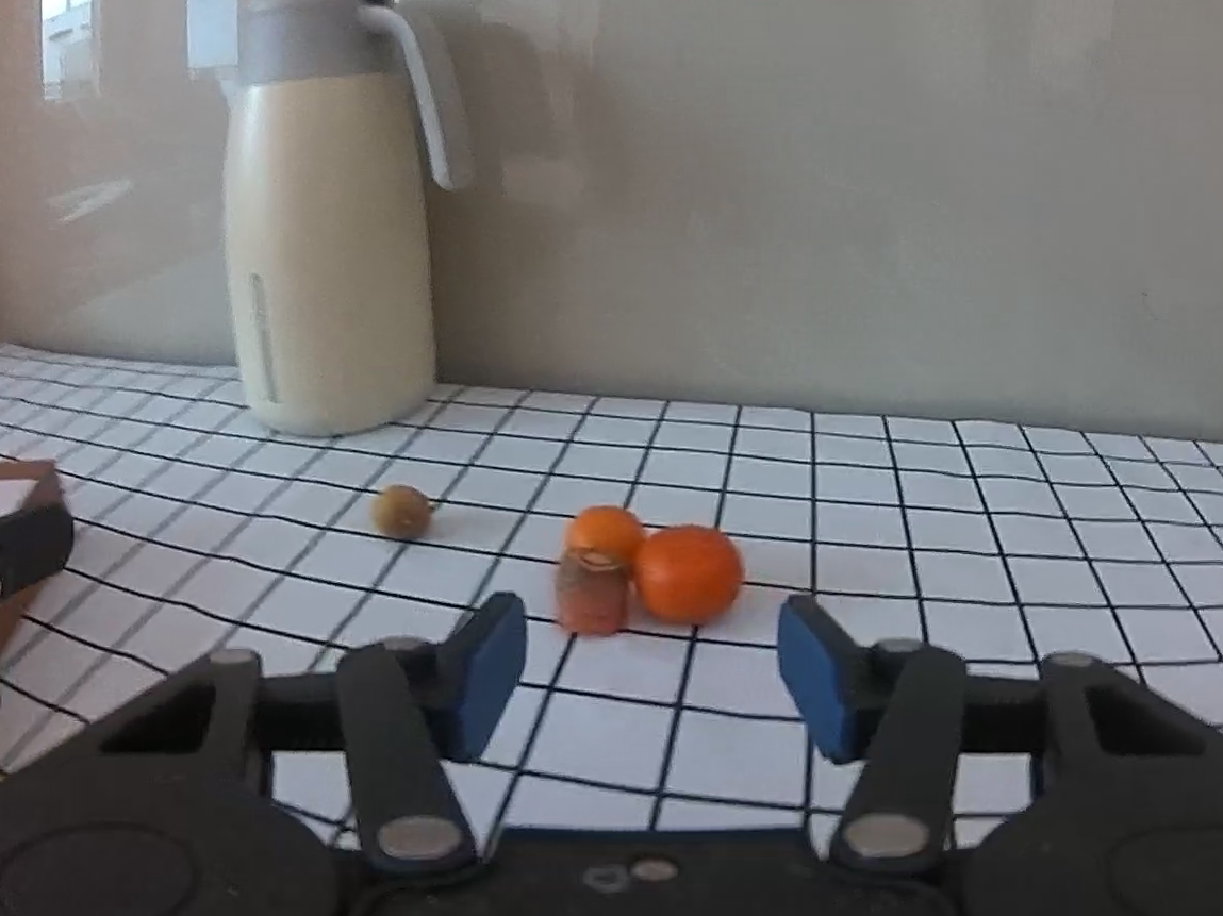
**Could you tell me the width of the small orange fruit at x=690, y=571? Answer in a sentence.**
The width across the small orange fruit at x=690, y=571 works out to 1.7 in.

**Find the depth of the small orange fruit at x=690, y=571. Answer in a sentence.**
Judging by eye, the small orange fruit at x=690, y=571 is 11.8 in from the camera.

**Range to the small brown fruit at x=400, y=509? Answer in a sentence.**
The distance from the camera to the small brown fruit at x=400, y=509 is 14.1 in.

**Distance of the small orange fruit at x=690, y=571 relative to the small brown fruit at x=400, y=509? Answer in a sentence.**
The direct distance between the small brown fruit at x=400, y=509 and the small orange fruit at x=690, y=571 works out to 5.7 in.

